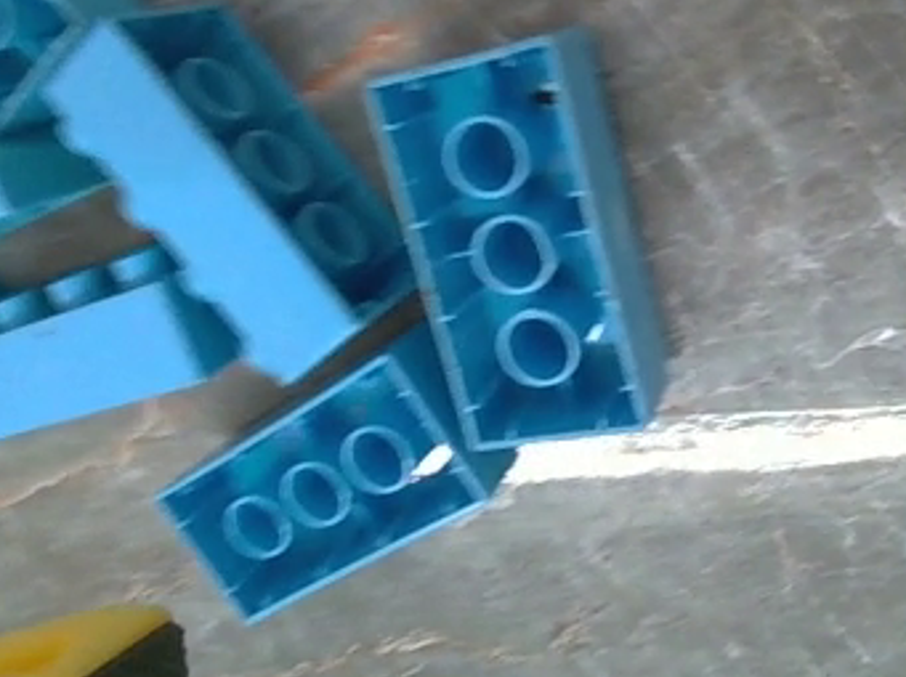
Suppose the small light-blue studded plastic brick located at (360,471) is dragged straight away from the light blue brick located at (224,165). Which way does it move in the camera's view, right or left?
Right.
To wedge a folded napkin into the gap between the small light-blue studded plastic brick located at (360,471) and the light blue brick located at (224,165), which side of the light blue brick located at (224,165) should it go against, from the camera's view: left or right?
Right.
